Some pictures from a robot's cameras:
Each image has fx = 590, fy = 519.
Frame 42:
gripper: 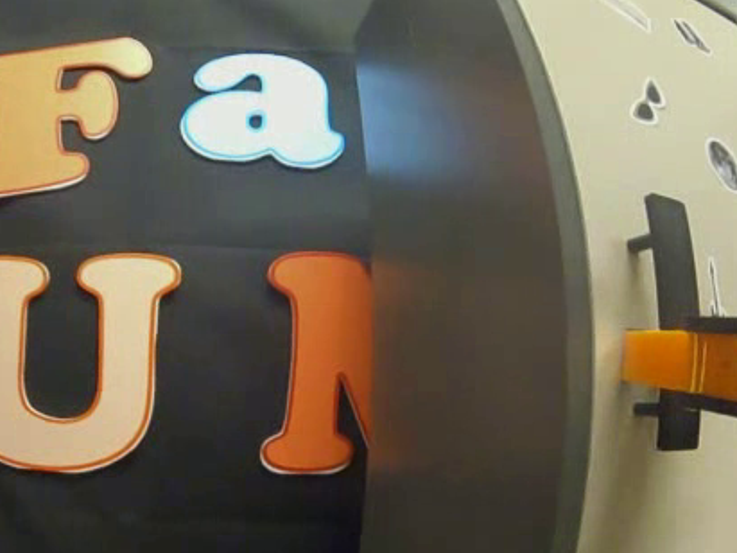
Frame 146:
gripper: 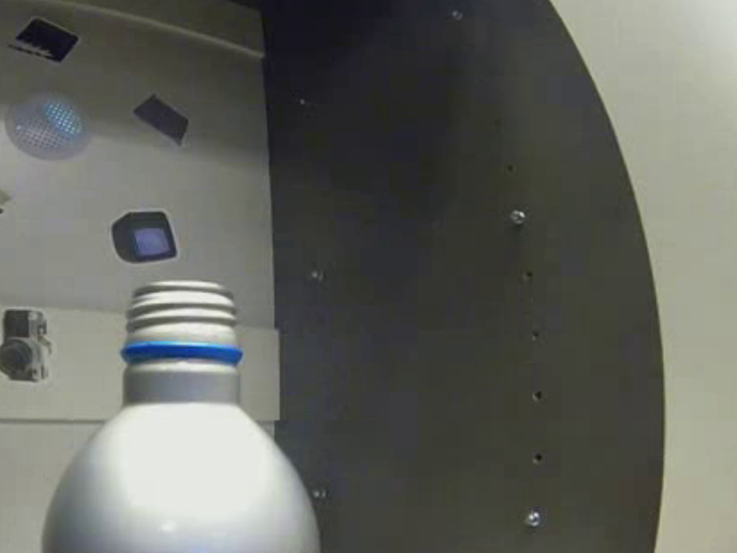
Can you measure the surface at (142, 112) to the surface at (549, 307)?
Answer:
32.7 centimeters
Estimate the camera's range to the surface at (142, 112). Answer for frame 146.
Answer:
40.4 centimeters
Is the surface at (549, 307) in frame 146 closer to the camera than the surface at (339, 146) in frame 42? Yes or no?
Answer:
yes
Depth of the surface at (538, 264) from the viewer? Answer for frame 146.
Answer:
27.6 centimeters
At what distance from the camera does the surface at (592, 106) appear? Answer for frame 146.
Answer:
26.0 centimeters
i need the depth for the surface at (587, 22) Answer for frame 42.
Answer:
38.9 centimeters
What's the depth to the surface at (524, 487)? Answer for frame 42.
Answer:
32.1 centimeters
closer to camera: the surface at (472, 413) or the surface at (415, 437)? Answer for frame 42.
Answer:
the surface at (472, 413)
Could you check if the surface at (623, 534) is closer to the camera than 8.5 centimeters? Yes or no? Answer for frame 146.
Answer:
no
